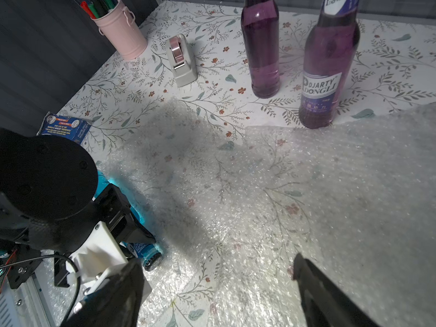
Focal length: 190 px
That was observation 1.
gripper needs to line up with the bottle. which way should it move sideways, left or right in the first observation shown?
Right.
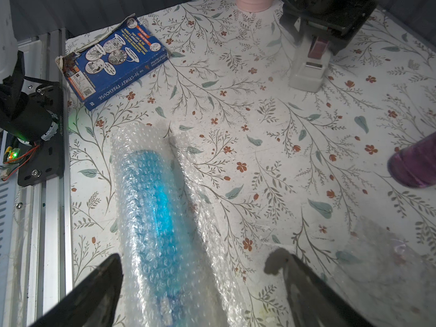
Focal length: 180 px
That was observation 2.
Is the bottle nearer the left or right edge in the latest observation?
Right.
